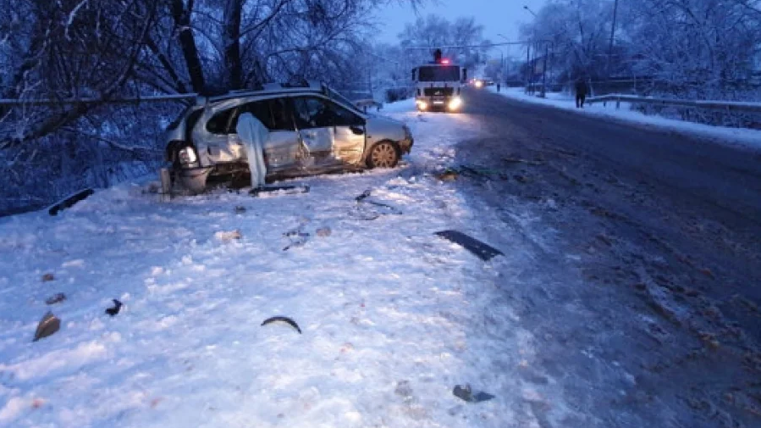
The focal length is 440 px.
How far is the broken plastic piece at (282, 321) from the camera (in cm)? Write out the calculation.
Edges: (261, 322), (301, 330)
Real size: about 30.1 cm
Size in the image = sqrt((301 - 261)^2 + (330 - 322)^2) = 41 px
Depth = focal length * real size / size in the image = 440 * 30.1 / 41 = 323.0 cm
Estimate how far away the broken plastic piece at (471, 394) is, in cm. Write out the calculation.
Edges: (454, 386), (491, 399)
Real size: about 21.9 cm
Size in the image = sqrt((491 - 454)^2 + (399 - 386)^2) = 39 px
Depth = focal length * real size / size in the image = 440 * 21.9 / 39 = 247.1 cm
